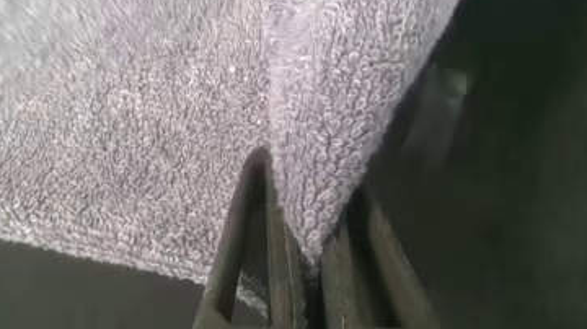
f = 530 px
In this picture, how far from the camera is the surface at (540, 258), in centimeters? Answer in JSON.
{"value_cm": 18.1}

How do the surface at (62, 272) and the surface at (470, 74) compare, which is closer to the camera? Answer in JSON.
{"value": "surface at (470, 74)"}

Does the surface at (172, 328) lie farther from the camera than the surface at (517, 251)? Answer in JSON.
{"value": true}

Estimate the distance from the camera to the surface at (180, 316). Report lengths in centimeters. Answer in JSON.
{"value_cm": 21.6}

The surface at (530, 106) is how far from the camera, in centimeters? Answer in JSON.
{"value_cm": 17.7}

